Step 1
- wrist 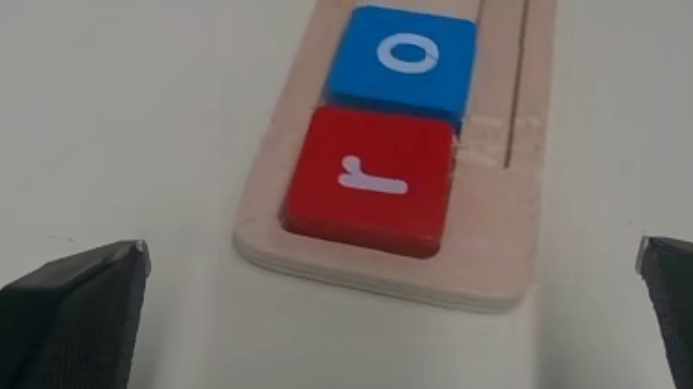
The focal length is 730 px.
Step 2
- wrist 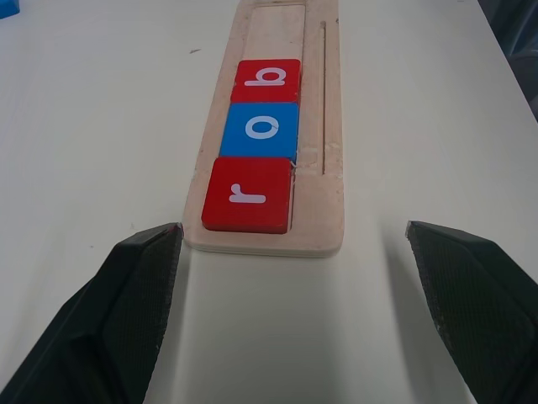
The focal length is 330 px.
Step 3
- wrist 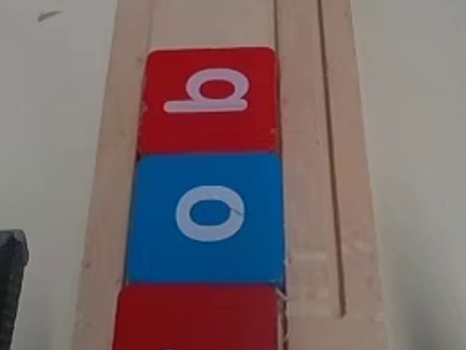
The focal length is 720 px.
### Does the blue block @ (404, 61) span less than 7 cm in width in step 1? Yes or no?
Yes

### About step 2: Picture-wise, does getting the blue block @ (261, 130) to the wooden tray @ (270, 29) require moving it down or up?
Up

